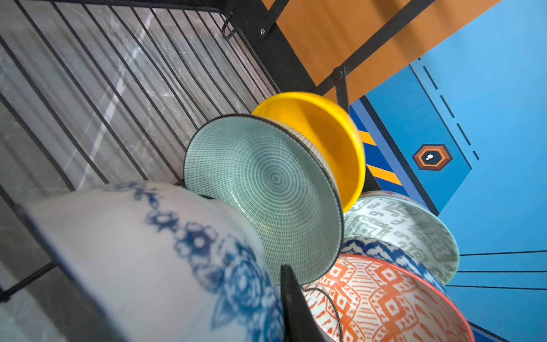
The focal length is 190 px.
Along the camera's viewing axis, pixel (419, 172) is 32 cm out.
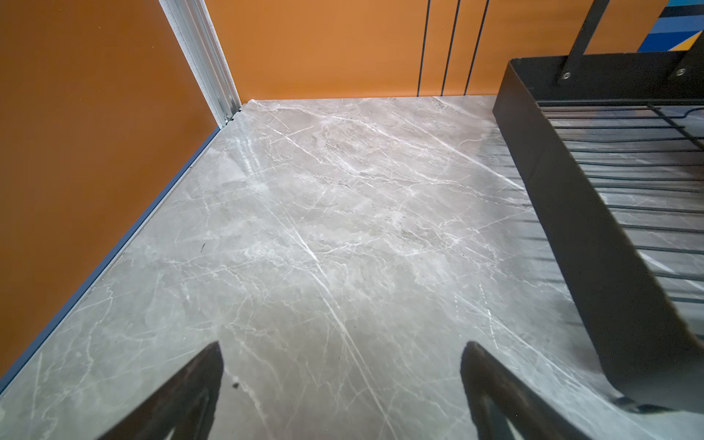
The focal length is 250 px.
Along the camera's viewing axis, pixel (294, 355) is 16 cm out.
